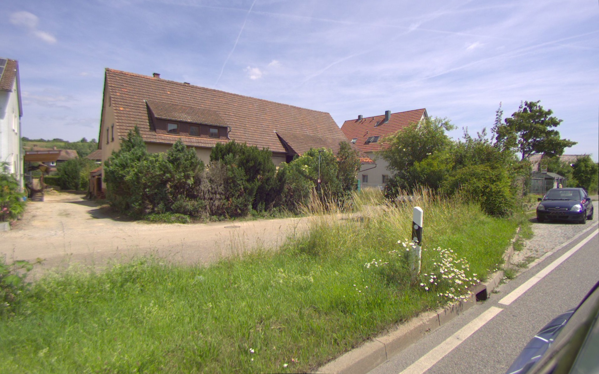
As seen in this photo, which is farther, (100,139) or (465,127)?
(100,139)

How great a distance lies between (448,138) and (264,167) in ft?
33.3

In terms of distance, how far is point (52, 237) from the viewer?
11.4 metres

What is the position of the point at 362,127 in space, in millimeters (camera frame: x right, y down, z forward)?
(10939, -8824, 50272)

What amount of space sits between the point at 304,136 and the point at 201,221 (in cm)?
1901

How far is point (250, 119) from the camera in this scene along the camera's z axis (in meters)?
30.0

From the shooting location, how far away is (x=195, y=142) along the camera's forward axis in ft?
78.5

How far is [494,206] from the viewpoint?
1161 cm

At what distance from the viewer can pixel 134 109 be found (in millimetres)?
23142

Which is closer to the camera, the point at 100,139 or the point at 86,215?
the point at 86,215

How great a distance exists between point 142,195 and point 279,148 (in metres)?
14.6

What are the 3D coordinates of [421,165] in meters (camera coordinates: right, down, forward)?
(6.36, -0.89, 15.59)

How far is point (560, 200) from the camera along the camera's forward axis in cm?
1369

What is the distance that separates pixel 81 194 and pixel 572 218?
173ft

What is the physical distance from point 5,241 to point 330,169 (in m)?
17.0

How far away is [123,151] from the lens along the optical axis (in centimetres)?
1799

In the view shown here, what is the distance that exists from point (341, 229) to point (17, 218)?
16159mm

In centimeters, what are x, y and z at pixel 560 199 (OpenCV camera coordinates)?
(1175, 67, 1374)

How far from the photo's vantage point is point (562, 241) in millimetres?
8790

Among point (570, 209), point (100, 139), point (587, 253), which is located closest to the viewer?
point (587, 253)

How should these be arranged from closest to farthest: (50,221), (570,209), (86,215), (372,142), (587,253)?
(587,253)
(570,209)
(50,221)
(86,215)
(372,142)

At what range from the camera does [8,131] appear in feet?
58.0

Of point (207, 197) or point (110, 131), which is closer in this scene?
point (207, 197)
